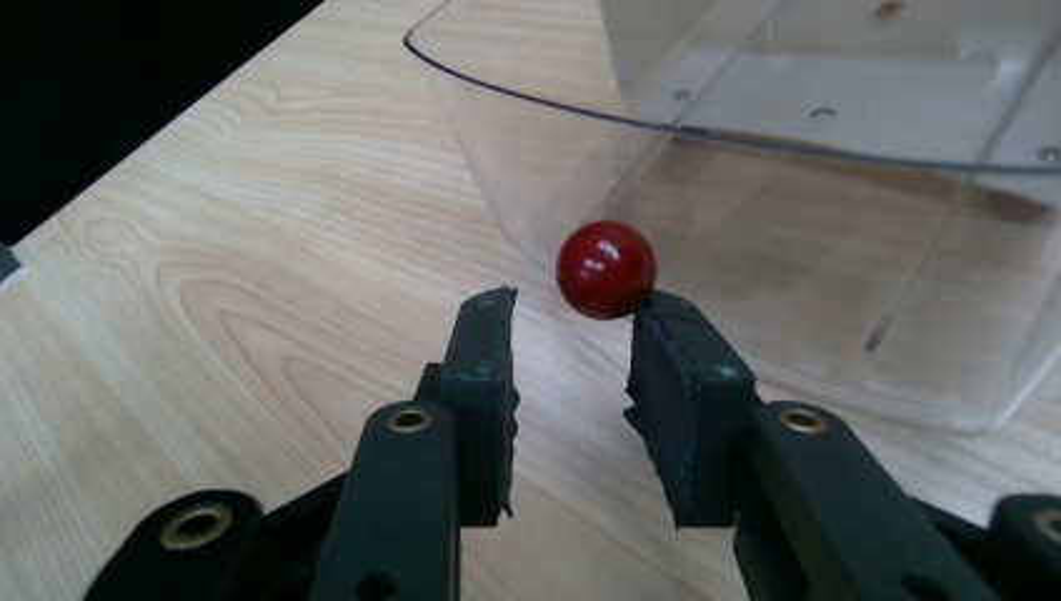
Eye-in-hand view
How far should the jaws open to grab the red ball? ~0.6 inches
